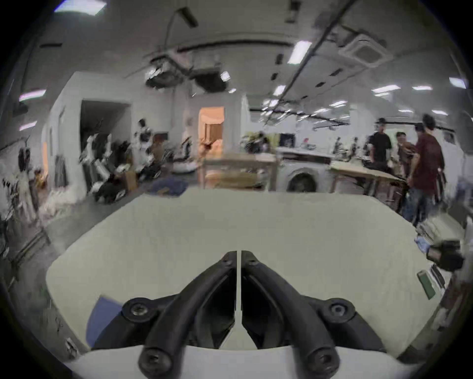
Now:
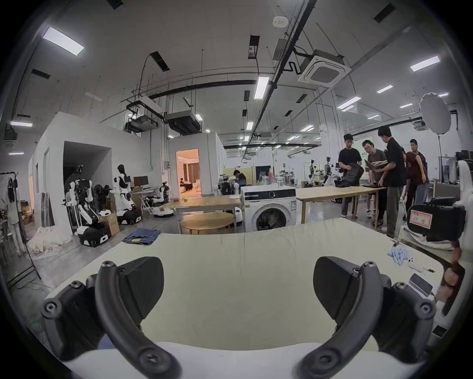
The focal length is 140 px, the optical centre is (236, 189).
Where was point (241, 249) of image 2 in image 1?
[283, 206]
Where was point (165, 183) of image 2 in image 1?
[188, 138]
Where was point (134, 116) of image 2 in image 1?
[157, 72]
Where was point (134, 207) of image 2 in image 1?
[154, 162]
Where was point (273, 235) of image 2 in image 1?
[310, 197]
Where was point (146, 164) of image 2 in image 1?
[167, 121]
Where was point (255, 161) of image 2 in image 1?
[277, 129]
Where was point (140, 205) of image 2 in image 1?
[160, 161]
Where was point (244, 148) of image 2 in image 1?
[269, 113]
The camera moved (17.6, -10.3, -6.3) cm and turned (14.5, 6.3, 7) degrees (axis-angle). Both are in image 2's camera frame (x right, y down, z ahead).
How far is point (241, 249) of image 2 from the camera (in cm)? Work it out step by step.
Same point in image 1: (283, 206)
Lens distortion: small
Without the rotation = (283, 206) rotated by (-14.5, -6.3, -7) degrees = (273, 237)
Shift in x = 273 - 241 = 32 px
Pixels from centre = 273 - 236 = 37 px
Depth = (focal length × move right - pixels from centre × move ahead) / shift = (140 × 17.6 - 37 × (-6.3)) / 32 = (2464 - (-233.1)) / 32 = 2697.1 / 32 = 84.3 cm
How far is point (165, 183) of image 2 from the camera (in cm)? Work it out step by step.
Same point in image 1: (188, 138)
Lens distortion: too large to triangulate
Depth ≈ 363.1 cm
